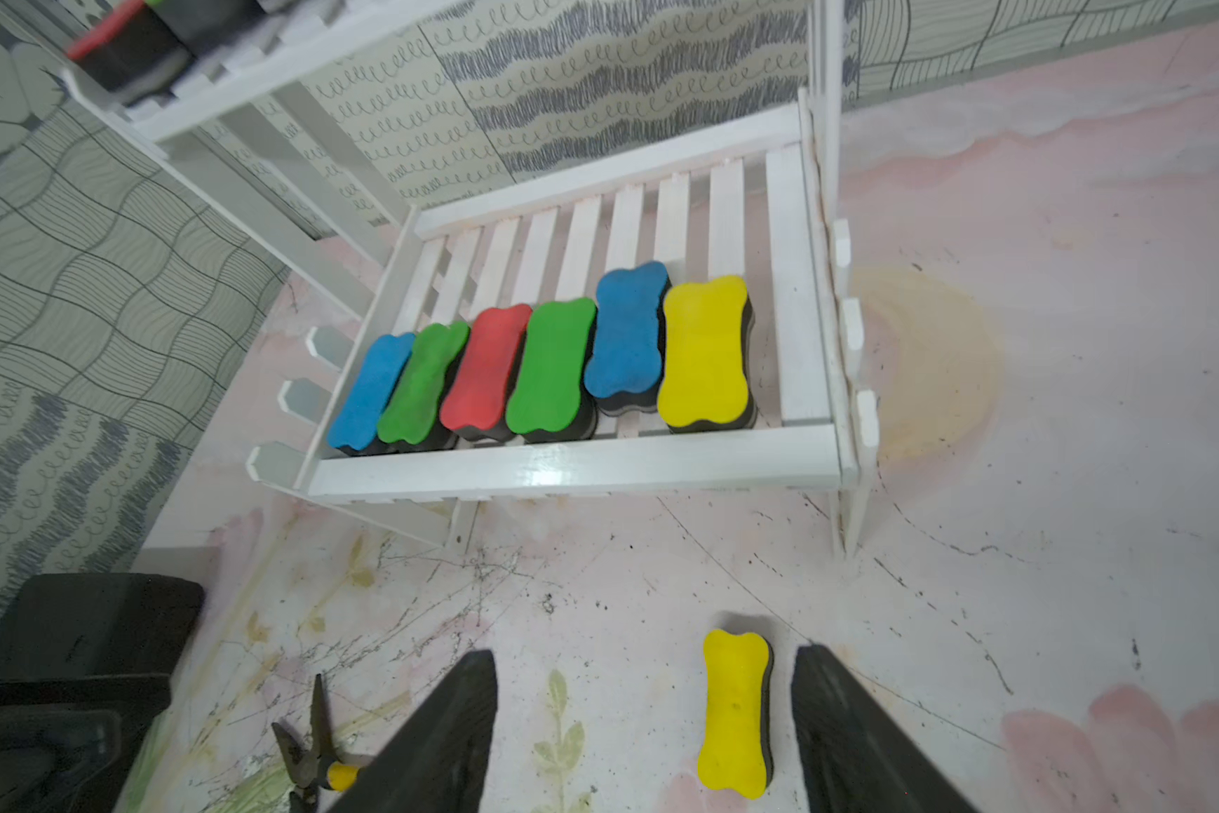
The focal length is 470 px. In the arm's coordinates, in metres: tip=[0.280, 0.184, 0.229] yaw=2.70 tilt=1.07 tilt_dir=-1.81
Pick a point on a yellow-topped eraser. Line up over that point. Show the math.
Yellow-topped eraser: pixel (737, 755)
Where the gripper would land: (763, 709)
Gap right in the image: about -0.015 m
Gap up in the image: about -0.019 m
Image right, in the arm's axes = (cos(yaw), sin(yaw)) = (cos(2.70), sin(2.70)) = (-0.904, 0.427)
Image up, in the arm's axes = (-sin(yaw), cos(yaw)) = (-0.427, -0.904)
Move = gap right * image right + gap up * image up = -0.015 * (-0.904, 0.427) + (-0.019) * (-0.427, -0.904) = (0.022, 0.011) m
Goal = tip + move = (0.280, 0.184) + (0.022, 0.011) = (0.302, 0.195) m
Distance to move = sqrt(0.022^2 + 0.011^2) = 0.025 m
Lined up already (within 0.02 m)? 0.025 >= 0.02, so no
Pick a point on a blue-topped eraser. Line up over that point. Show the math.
Blue-topped eraser: pixel (386, 358)
Where the gripper would land: (763, 709)
Gap right in the image: about -0.180 m
Gap up in the image: about 0.161 m
Image right, in the arm's axes = (cos(yaw), sin(yaw)) = (cos(2.70), sin(2.70)) = (-0.904, 0.427)
Image up, in the arm's axes = (-sin(yaw), cos(yaw)) = (-0.427, -0.904)
Move = gap right * image right + gap up * image up = -0.180 * (-0.904, 0.427) + 0.161 * (-0.427, -0.904) = (0.094, -0.222) m
Goal = tip + move = (0.280, 0.184) + (0.094, -0.222) = (0.374, -0.038) m
Distance to move = sqrt(0.094^2 + (-0.222)^2) = 0.241 m
Lined up already (within 0.02 m)? 0.241 >= 0.02, so no
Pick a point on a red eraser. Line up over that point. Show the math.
Red eraser: pixel (475, 402)
Where the gripper would land: (763, 709)
Gap right in the image: about -0.108 m
Gap up in the image: about 0.118 m
Image right, in the arm's axes = (cos(yaw), sin(yaw)) = (cos(2.70), sin(2.70)) = (-0.904, 0.427)
Image up, in the arm's axes = (-sin(yaw), cos(yaw)) = (-0.427, -0.904)
Move = gap right * image right + gap up * image up = -0.108 * (-0.904, 0.427) + 0.118 * (-0.427, -0.904) = (0.047, -0.153) m
Goal = tip + move = (0.280, 0.184) + (0.047, -0.153) = (0.327, 0.031) m
Distance to move = sqrt(0.047^2 + (-0.153)^2) = 0.160 m
Lined up already (within 0.02 m)? 0.160 >= 0.02, so no
